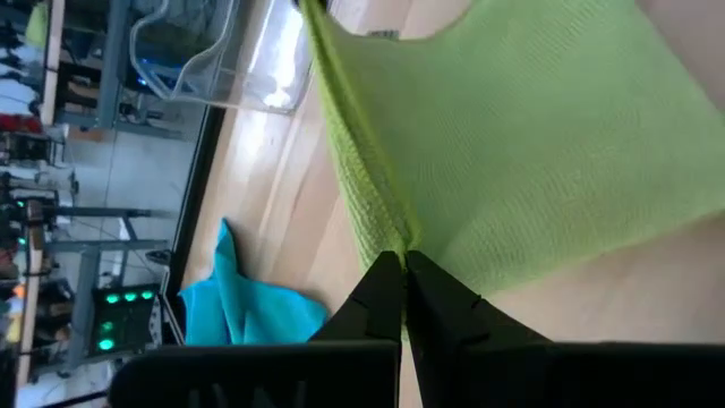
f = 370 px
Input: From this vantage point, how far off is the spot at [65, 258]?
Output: I'd estimate 2.82 m.
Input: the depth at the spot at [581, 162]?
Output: Around 0.16 m.
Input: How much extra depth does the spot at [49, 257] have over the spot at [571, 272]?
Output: Close to 2.46 m.
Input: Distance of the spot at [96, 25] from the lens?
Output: Around 2.45 m.
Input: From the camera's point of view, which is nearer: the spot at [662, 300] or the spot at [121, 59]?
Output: I'd say the spot at [662, 300].
